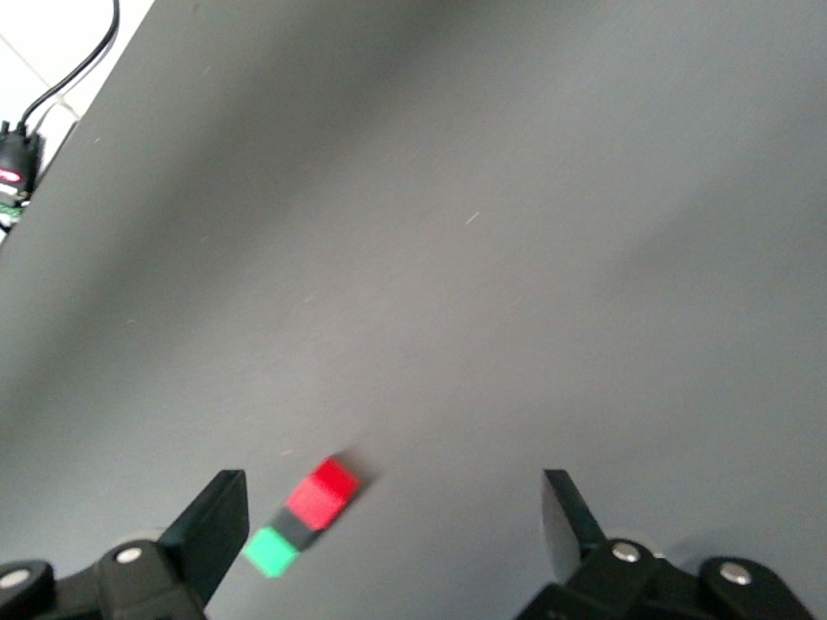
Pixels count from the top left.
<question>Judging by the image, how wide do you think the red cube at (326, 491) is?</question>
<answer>I'd put it at 5.2 cm.</answer>
